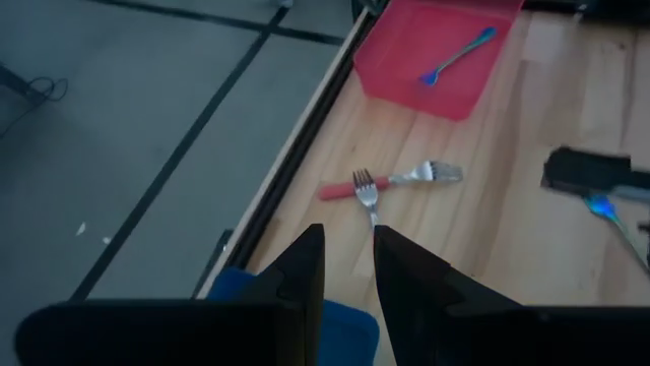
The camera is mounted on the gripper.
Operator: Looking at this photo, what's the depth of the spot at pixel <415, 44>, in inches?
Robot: Depth: 22.0 in.
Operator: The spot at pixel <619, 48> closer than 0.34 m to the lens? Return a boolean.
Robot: False
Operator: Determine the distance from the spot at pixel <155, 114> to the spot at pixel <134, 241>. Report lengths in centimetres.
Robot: About 74.2 cm, straight-line.
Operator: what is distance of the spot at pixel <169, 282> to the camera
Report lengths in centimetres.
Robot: 134.7 cm.
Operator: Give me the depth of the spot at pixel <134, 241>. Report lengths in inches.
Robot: Close to 57.5 in.
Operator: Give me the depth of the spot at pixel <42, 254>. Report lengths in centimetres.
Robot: I'd say 150.6 cm.
